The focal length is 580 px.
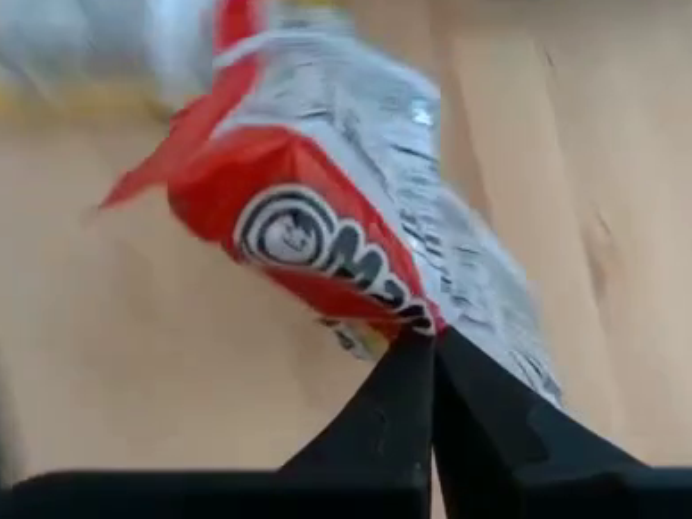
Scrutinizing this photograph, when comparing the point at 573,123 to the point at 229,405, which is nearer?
the point at 229,405

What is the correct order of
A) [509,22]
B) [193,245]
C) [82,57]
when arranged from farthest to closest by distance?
[509,22], [193,245], [82,57]

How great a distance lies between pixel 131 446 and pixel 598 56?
0.248 meters

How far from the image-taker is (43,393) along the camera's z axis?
0.201m

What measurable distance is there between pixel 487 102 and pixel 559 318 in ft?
0.317

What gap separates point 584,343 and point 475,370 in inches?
7.28

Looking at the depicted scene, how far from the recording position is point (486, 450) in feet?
0.229

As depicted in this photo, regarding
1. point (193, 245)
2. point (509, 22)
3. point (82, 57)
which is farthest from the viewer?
point (509, 22)

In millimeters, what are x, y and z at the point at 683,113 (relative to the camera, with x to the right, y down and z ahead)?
(159, -69, 261)

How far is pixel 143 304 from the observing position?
0.208 meters

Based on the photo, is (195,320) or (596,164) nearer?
(195,320)

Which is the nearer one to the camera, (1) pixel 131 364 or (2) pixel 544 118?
(1) pixel 131 364

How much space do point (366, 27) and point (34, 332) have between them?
0.536 feet

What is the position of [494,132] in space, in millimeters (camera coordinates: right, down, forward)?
(63, -53, 239)

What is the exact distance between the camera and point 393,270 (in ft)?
0.322

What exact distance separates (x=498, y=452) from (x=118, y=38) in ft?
0.560

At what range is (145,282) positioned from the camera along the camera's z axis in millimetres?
208

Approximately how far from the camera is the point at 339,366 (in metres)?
0.224

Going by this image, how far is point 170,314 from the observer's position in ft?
0.690

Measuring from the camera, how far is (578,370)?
24.7 centimetres

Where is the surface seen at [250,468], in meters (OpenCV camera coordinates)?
(-0.034, 0.076, 0.216)

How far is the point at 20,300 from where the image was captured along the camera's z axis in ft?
0.655

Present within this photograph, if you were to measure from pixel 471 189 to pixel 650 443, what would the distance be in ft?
0.465
